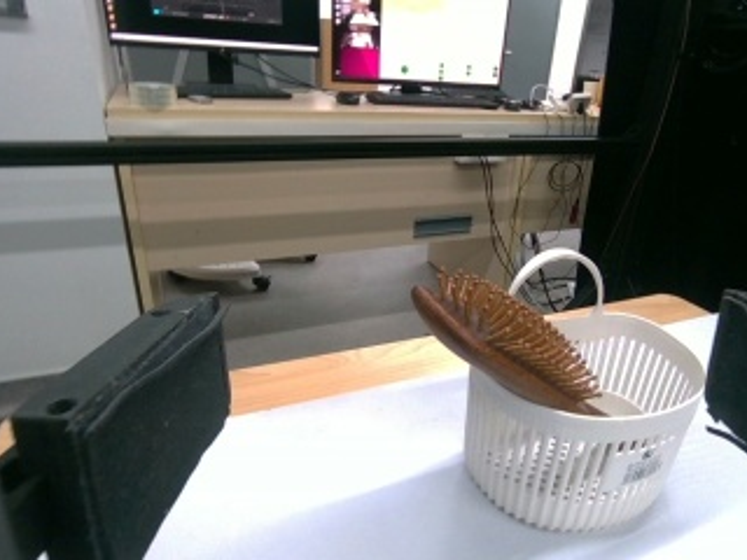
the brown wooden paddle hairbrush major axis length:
112 mm
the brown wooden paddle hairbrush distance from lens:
266 mm
